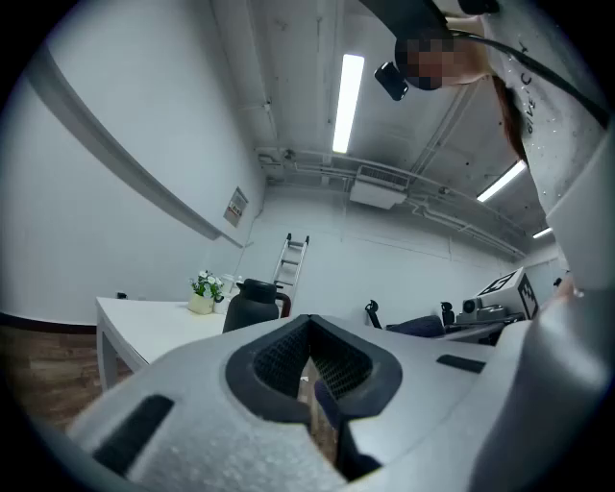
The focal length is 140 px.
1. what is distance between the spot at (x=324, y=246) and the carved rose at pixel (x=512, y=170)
Carved rose not found.
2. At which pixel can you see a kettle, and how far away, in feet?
(x=252, y=303), 1.1 feet
